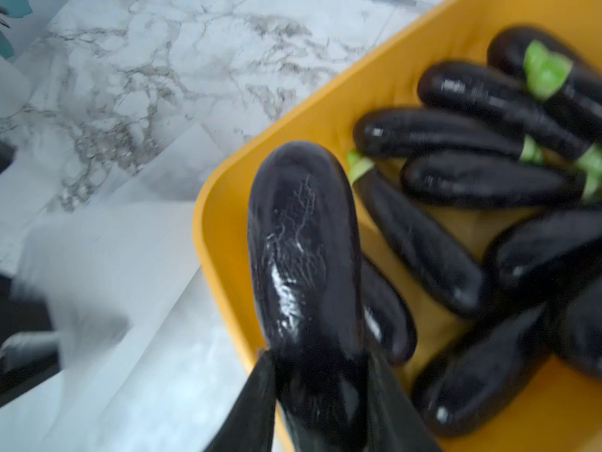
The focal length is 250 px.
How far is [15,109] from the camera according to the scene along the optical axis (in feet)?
1.26

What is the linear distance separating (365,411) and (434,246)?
133 millimetres

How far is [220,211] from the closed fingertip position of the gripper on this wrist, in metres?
0.14

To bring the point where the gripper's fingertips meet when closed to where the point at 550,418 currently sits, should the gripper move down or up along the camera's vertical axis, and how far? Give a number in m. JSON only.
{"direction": "down", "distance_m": 0.050}

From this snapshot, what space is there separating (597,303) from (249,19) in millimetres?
429

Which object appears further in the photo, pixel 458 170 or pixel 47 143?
pixel 47 143

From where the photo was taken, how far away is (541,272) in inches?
6.29

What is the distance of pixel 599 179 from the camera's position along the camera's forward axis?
0.18 meters

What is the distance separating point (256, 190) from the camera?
0.09 m

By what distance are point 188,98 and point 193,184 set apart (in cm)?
11.5

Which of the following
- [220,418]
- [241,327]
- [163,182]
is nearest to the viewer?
[241,327]

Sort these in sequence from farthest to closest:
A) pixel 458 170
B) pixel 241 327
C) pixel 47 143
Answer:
pixel 47 143 → pixel 458 170 → pixel 241 327

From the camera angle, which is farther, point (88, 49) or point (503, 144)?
point (88, 49)

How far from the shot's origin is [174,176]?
0.968 feet

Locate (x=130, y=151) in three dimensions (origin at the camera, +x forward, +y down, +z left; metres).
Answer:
(0.320, -0.085, 0.206)

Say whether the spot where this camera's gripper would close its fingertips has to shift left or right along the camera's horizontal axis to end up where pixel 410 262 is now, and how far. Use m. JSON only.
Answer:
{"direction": "right", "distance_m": 0.077}

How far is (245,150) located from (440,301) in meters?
0.18

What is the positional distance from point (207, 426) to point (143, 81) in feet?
1.26

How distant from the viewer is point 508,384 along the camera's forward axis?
0.490 ft

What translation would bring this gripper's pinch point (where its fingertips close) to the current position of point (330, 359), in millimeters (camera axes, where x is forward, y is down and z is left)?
(-22, -14, -3)

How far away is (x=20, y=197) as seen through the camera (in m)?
0.34

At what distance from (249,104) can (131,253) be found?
0.20 metres

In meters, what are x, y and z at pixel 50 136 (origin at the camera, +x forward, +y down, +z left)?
(0.358, -0.112, 0.334)

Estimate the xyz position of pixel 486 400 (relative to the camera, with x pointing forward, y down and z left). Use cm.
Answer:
(14.9, 10.0, -11.4)

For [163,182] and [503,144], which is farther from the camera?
[163,182]

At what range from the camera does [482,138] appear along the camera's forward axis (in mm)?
192

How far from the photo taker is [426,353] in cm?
19.2
